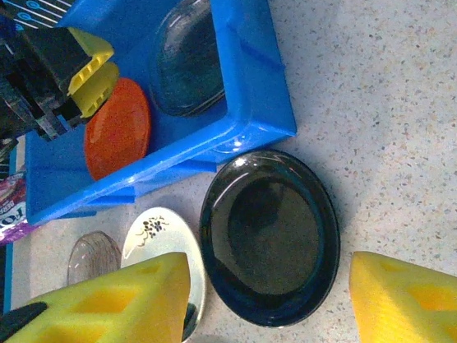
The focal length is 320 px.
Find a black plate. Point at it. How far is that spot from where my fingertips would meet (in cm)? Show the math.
Where the fingertips would meet: pixel (269, 268), depth ~ 9.3 cm
Black plate: pixel (271, 236), depth ~ 28.9 cm
Ahead = object depth - fingertip depth = 28.9 - 9.3 = 19.6 cm
Right of the fingertips ~ 0.5 cm
Down from the fingertips ~ 4.4 cm
Distance = sqrt(ahead**2 + right**2 + down**2) = sqrt(19.6**2 + 0.5**2 + 4.4**2) = 20.1 cm
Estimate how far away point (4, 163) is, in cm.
76.5
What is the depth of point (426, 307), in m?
0.071
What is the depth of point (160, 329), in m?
0.071
